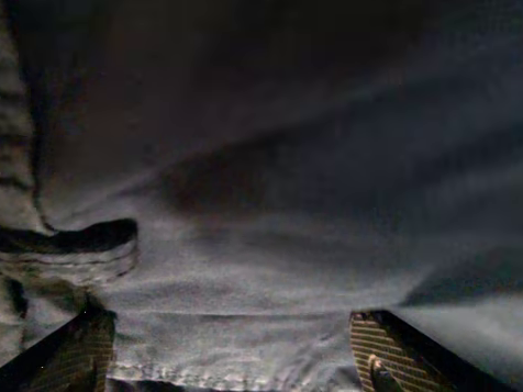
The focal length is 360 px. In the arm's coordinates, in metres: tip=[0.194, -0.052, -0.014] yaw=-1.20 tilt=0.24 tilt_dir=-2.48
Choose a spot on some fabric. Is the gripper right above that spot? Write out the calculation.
Fabric: pixel (230, 270)
Where the gripper would land: (226, 313)
Gap right in the image ≈ 0.000 m
Gap up in the image ≈ 0.020 m
Image right, in the arm's axes = (cos(yaw), sin(yaw)) = (cos(-1.20), sin(-1.20)) = (0.362, -0.932)
Image up, in the arm's axes = (-sin(yaw), cos(yaw)) = (0.932, 0.362)
Move = gap right × image right + gap up × image up = 0.000 × (0.362, -0.932) + 0.020 × (0.932, 0.362) = (0.019, 0.007) m
Target = tip + move = (0.194, -0.052) + (0.019, 0.007) = (0.213, -0.045) m
Distance to move = √(0.019² + 0.007²) = 0.02025 m
Lined up (within 0.02 m)? 0.02025 ≥ 0.02, so no
